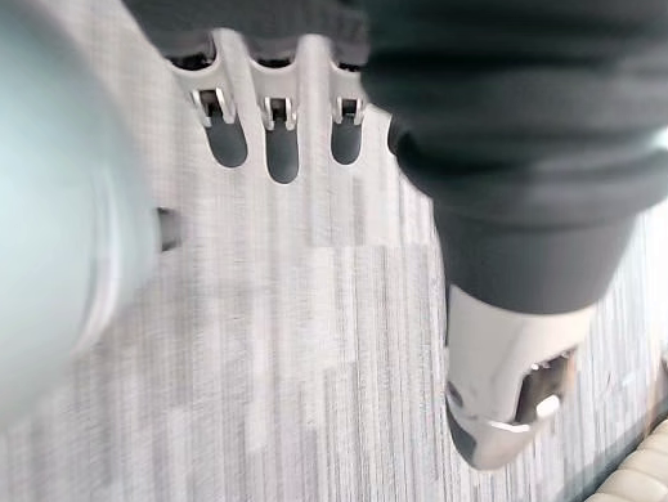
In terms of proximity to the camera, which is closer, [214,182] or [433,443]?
[214,182]

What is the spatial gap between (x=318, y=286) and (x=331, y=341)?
0.113 meters

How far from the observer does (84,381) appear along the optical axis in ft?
1.749

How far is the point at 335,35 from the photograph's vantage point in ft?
0.271

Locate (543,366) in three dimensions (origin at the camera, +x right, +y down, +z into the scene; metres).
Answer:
(0.048, 0.026, 0.089)

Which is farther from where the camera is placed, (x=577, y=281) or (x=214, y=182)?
(x=214, y=182)

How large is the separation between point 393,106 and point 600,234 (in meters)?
0.042

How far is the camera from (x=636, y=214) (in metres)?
0.066

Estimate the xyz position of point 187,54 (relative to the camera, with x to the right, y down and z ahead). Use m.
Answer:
(-0.043, -0.058, 0.115)

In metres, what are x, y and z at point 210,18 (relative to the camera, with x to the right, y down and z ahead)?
(-0.027, -0.051, 0.085)

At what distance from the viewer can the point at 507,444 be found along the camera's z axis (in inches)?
4.69

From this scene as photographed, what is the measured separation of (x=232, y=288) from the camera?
65.0 centimetres

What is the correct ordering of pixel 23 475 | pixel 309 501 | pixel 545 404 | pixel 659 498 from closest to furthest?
pixel 545 404 → pixel 23 475 → pixel 309 501 → pixel 659 498

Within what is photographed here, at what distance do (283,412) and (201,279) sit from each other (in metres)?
0.284

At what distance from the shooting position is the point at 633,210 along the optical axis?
2.50 inches

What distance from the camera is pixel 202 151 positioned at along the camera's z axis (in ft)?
2.068

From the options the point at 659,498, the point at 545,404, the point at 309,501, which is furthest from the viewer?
the point at 659,498

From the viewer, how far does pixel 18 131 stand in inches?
6.69

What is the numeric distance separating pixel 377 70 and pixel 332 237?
71.1 cm

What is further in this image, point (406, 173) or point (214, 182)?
point (214, 182)

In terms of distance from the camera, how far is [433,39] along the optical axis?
5.3 centimetres

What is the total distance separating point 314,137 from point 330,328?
375mm

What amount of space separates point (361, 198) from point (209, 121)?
677mm
